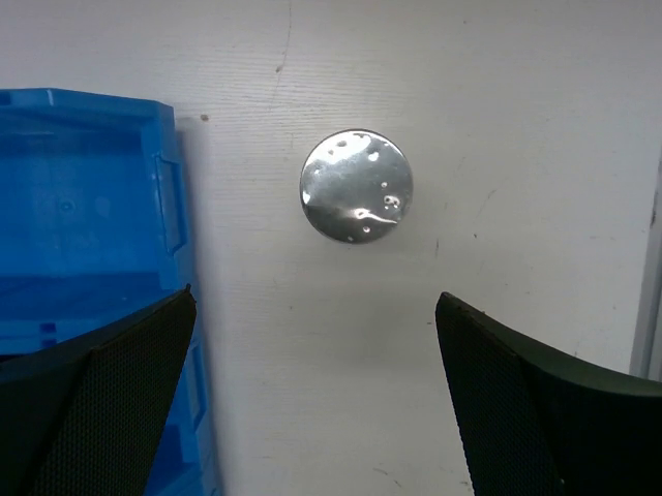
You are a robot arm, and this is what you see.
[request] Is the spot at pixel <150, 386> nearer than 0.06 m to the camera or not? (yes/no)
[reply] no
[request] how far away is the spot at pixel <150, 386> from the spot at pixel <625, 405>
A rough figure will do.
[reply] 0.11 m
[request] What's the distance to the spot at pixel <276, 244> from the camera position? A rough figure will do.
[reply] 0.36 m
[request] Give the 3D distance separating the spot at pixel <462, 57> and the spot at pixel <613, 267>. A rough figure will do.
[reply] 0.23 m
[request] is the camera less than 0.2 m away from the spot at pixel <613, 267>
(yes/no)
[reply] no
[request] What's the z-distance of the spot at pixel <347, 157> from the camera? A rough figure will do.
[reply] 0.35 m
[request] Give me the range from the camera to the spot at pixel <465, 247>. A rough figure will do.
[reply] 0.36 m
